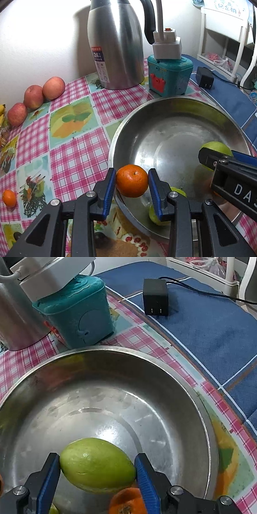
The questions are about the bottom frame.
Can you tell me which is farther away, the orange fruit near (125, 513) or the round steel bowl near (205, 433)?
round steel bowl
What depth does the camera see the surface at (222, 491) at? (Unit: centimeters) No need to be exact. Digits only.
13
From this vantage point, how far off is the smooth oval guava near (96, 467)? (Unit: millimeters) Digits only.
96
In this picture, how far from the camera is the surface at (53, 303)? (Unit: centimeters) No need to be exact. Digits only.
16
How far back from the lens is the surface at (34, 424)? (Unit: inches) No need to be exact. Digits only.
7
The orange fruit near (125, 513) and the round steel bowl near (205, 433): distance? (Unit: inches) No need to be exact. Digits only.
3
